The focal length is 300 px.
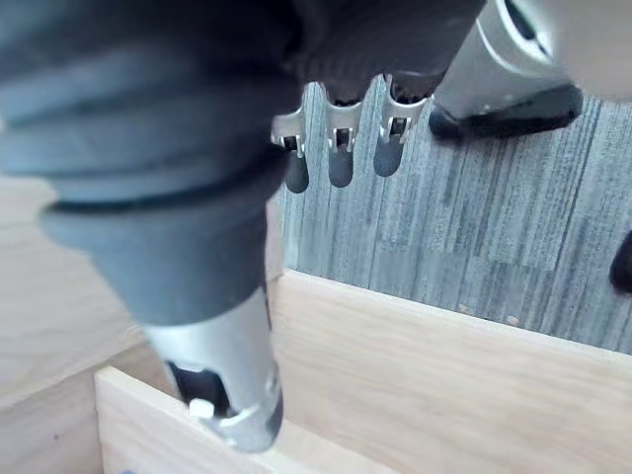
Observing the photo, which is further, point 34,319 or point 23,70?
point 34,319

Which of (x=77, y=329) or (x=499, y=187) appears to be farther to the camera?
(x=499, y=187)

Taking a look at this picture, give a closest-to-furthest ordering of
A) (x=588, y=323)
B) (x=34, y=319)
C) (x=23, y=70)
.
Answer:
(x=23, y=70) → (x=34, y=319) → (x=588, y=323)

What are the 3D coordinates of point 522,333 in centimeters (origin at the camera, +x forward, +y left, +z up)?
(52.9, -38.1, -14.9)

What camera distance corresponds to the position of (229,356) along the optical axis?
0.06 metres

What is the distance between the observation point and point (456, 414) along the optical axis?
55.1 centimetres

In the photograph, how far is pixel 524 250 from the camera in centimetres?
52.5

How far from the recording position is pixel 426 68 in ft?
0.27

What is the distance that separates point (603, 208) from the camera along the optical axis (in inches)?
18.56

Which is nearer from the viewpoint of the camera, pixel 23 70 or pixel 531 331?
pixel 23 70

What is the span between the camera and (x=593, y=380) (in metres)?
0.46

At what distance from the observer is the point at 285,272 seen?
70.2 centimetres

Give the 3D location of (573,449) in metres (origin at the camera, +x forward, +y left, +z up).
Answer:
(0.483, -0.439, -0.331)

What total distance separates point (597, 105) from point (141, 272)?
2.184 feet

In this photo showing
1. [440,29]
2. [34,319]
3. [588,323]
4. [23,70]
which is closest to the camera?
[23,70]

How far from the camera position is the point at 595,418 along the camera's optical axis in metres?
0.47

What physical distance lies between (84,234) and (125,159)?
0.044 ft

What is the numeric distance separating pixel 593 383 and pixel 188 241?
2.172 feet

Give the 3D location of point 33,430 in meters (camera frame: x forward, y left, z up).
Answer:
(0.279, 0.261, -0.172)

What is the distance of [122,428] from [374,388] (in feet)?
1.48

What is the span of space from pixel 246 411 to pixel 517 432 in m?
0.65

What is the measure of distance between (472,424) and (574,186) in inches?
17.50

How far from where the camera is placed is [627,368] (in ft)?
1.48
